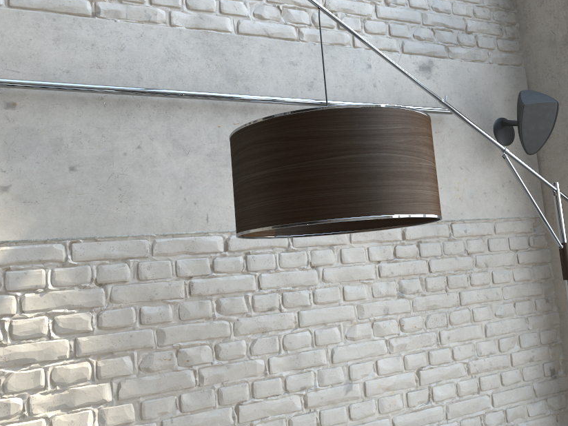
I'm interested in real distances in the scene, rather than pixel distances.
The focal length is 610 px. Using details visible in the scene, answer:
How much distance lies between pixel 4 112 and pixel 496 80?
2.25m

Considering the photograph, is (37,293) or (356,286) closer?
(37,293)

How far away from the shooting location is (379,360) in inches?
99.0

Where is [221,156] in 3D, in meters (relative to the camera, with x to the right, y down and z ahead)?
(-0.24, -0.22, 2.31)

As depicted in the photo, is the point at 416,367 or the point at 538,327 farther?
the point at 538,327

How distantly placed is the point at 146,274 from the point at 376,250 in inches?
38.2

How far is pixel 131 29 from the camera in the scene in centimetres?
222

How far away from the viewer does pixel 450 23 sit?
115 inches

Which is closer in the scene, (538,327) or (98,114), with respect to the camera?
(98,114)

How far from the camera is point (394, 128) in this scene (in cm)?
144

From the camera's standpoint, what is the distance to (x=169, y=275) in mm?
2176

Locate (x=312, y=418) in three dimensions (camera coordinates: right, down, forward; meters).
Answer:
(0.11, 0.78, 2.35)

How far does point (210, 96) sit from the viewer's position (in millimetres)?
2267

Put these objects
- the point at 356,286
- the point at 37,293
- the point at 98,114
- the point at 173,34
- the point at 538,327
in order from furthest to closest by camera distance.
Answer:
the point at 538,327
the point at 356,286
the point at 173,34
the point at 98,114
the point at 37,293

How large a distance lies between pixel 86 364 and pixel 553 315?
2.19 metres

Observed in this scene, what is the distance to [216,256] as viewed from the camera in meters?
2.26

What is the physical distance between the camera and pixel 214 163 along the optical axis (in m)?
2.30

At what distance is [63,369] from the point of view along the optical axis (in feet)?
6.54

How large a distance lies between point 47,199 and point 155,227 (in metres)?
0.37

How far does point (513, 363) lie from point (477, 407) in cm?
29

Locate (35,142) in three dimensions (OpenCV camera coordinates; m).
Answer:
(-0.82, -0.23, 2.03)

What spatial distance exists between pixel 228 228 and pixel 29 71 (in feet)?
2.85

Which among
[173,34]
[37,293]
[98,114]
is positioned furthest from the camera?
[173,34]
